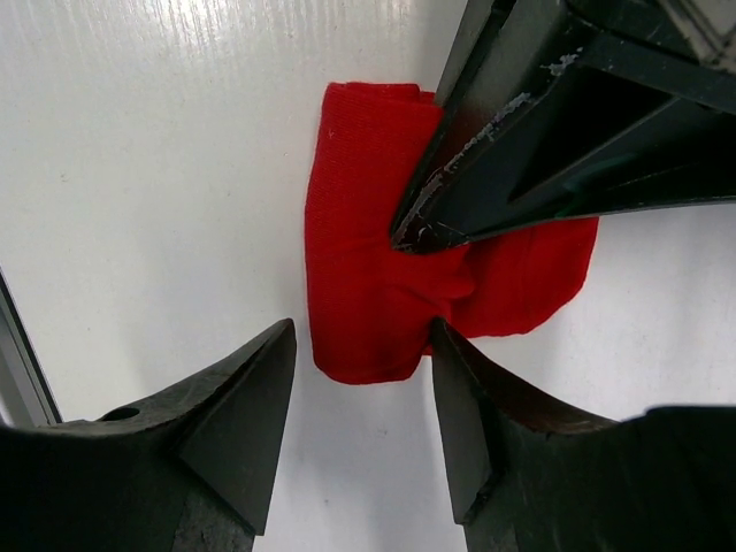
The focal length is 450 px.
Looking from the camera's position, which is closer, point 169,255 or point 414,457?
point 169,255

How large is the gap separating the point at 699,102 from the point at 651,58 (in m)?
0.014

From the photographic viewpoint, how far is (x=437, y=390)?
0.131 metres

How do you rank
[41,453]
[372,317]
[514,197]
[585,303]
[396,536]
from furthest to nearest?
1. [396,536]
2. [585,303]
3. [372,317]
4. [514,197]
5. [41,453]

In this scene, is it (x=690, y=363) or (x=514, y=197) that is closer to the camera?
(x=514, y=197)

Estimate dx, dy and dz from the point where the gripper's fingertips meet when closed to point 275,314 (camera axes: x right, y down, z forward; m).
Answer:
(-0.031, -0.004, 0.013)

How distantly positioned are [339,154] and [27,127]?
97 mm

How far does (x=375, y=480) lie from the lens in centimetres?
19.3

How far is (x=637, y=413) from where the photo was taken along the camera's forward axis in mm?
192

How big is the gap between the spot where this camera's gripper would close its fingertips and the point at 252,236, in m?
0.048

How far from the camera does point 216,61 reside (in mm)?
134

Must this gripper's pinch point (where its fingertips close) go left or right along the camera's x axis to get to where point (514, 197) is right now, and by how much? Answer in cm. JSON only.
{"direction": "right", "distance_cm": 3.9}

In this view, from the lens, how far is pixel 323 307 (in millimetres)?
139

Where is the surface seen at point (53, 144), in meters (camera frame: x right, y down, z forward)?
(-0.099, -0.040, 0.137)

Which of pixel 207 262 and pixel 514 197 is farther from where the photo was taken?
pixel 207 262

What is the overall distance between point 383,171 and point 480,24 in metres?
0.043

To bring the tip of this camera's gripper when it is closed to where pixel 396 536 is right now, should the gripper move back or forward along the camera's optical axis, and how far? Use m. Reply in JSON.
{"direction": "forward", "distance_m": 0.055}

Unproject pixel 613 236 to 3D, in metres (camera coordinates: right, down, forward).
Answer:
(0.086, -0.014, 0.164)

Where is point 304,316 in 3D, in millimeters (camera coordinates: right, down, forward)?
(-27, 16, 164)

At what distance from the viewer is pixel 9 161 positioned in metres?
0.138

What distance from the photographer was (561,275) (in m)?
0.148

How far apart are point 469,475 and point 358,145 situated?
0.275ft

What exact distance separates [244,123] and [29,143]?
0.214 feet

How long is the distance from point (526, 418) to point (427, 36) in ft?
0.380

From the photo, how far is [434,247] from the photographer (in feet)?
0.435

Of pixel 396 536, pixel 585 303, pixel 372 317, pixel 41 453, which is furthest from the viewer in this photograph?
pixel 396 536

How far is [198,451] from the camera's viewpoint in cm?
7.2
